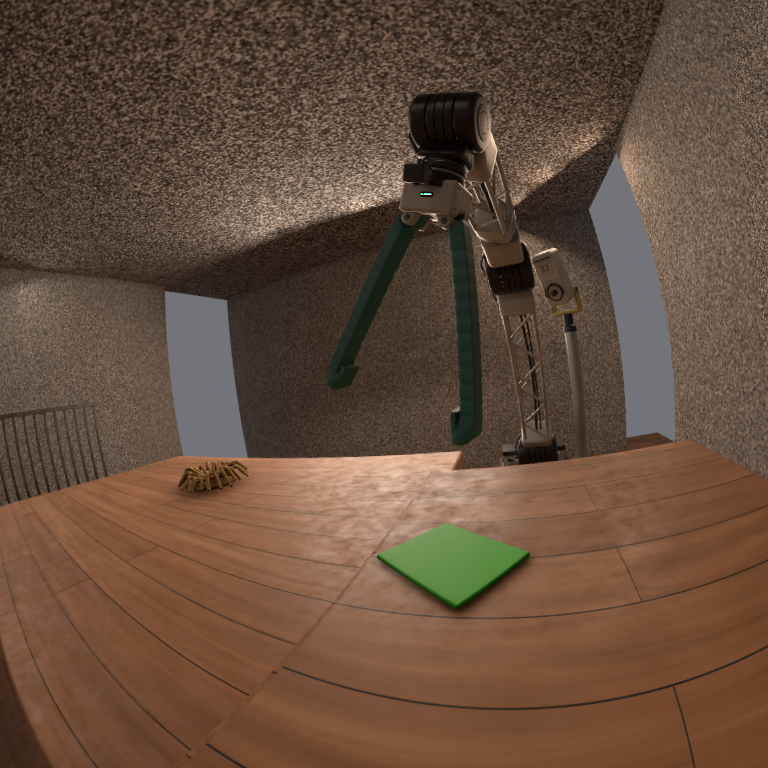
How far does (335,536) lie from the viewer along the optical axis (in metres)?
0.695

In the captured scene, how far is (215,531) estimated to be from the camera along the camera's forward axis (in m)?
0.747

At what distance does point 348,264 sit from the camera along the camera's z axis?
143.31 inches

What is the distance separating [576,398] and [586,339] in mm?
2118

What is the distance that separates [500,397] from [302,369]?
2328mm

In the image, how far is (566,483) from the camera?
1.758 feet

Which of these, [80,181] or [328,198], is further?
[328,198]

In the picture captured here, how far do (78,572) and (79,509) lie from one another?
2.147 feet

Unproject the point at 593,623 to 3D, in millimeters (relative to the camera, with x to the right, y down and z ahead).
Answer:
(191, 218, 201)

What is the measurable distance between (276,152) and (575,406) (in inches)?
81.94

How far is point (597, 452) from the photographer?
283.4 cm

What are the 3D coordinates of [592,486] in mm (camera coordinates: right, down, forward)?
(374, 184, 491)

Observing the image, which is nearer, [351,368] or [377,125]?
[351,368]

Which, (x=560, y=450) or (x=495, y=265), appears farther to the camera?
(x=560, y=450)

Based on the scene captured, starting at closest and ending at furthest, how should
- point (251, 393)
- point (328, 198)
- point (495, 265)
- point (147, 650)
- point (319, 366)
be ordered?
point (147, 650)
point (495, 265)
point (328, 198)
point (319, 366)
point (251, 393)

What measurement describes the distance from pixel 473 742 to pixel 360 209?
2.970m

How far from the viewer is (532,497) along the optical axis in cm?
51.6

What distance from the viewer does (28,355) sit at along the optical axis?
1647 millimetres

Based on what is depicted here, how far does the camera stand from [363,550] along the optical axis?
24.29 inches

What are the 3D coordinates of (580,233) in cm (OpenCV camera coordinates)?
(200.6, -153.6, 271.5)

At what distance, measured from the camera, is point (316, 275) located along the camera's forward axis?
12.466 feet

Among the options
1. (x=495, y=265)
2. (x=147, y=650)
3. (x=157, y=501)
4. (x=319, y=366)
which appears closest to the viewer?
(x=147, y=650)

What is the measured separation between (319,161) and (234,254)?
159.3 cm
